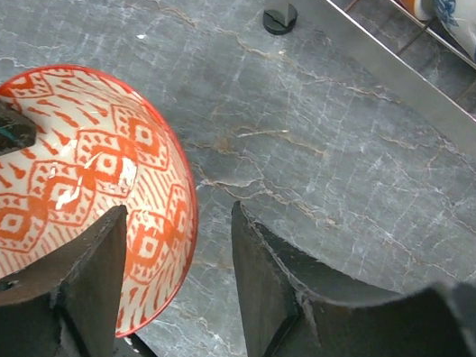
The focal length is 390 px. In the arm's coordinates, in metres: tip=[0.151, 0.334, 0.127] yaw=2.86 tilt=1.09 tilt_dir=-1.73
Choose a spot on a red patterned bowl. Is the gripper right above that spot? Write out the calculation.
Red patterned bowl: at (104, 161)
Where the gripper would land: (179, 213)
Gap right in the image ≈ -0.051 m
Gap up in the image ≈ 0.031 m
Image right, in the arm's axes = (cos(yaw), sin(yaw)) = (cos(2.86), sin(2.86)) = (-0.961, 0.278)
Image up, in the arm's axes = (-sin(yaw), cos(yaw)) = (-0.278, -0.961)
Move = gap right × image right + gap up × image up = -0.051 × (-0.961, 0.278) + 0.031 × (-0.278, -0.961) = (0.040, -0.044) m
New position = tip + move = (0.151, 0.334) + (0.040, -0.044) = (0.191, 0.290) m
Distance to move = √(0.040² + (-0.044)²) = 0.059 m
Lined up (within 0.02 m)? 0.059 ≥ 0.02, so no
